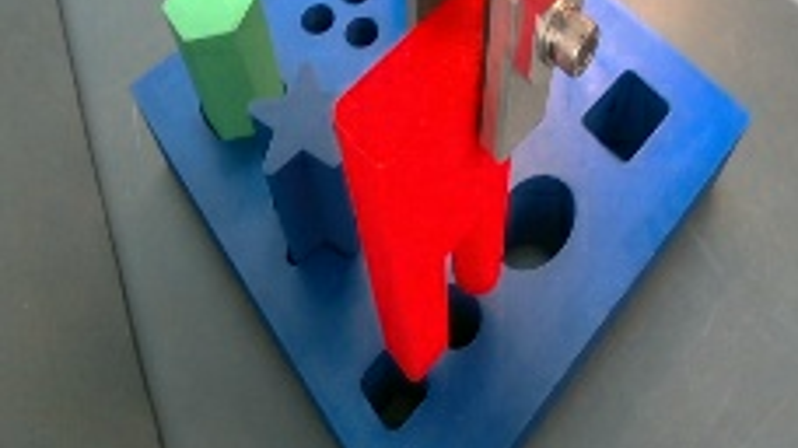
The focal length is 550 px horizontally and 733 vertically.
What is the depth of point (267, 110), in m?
0.212
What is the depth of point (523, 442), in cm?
24.1
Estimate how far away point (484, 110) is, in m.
0.145
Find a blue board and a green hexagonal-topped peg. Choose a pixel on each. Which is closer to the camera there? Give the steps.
Blue board: pixel (572, 194), depth ≈ 25.9 cm
Green hexagonal-topped peg: pixel (215, 15), depth ≈ 23.3 cm
Depths: 23.3 < 25.9
Closer to the camera: green hexagonal-topped peg
